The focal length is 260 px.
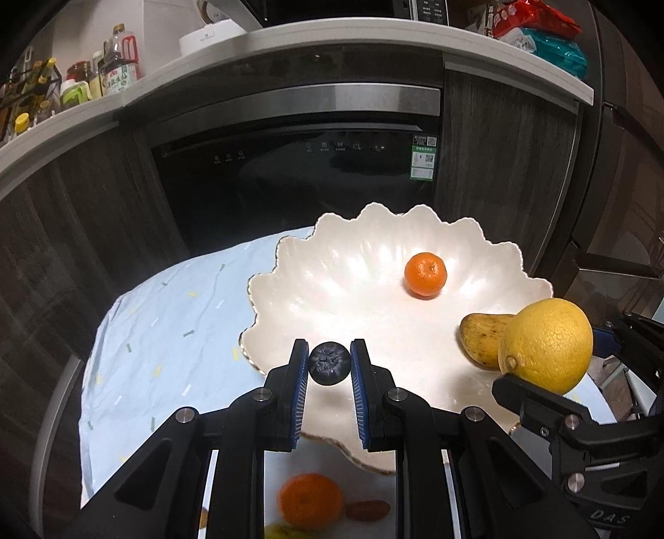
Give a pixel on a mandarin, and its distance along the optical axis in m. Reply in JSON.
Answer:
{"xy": [425, 275], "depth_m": 0.250}

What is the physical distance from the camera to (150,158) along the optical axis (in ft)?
1.39

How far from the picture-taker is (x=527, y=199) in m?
0.40

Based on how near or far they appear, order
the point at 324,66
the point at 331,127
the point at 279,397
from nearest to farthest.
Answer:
the point at 279,397 → the point at 324,66 → the point at 331,127

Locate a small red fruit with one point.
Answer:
(367,510)

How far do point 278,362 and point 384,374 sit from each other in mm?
115

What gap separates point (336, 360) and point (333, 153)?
0.40m

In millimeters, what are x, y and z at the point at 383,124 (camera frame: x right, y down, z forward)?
(91, -266, 364)

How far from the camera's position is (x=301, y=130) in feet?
1.27

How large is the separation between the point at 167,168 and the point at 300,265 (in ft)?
1.46

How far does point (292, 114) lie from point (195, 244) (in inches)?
16.20

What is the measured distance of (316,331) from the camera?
0.798 ft

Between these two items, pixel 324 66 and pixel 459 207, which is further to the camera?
pixel 459 207

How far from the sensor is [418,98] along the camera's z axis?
0.32m

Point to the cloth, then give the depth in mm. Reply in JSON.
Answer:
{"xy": [166, 315], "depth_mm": 277}

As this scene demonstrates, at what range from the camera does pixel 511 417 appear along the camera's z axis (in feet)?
0.40

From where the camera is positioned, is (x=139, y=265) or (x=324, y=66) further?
(x=139, y=265)

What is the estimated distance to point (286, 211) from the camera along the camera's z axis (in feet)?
1.67

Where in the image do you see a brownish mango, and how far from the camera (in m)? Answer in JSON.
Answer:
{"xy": [481, 340], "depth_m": 0.191}

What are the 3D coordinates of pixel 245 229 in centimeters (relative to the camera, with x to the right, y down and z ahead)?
(-19.1, -11.9, 55.1)

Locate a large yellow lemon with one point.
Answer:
[545,345]

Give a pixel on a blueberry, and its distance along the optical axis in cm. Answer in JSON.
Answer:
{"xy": [330, 362], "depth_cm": 11.1}

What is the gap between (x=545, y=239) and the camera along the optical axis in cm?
44.4
